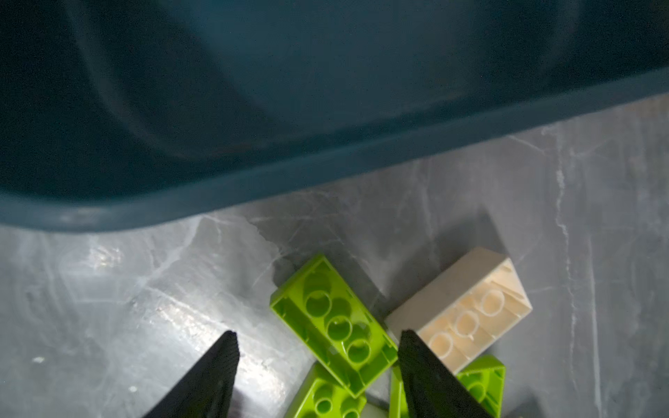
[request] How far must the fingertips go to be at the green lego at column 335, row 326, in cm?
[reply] 2.1 centimetres.
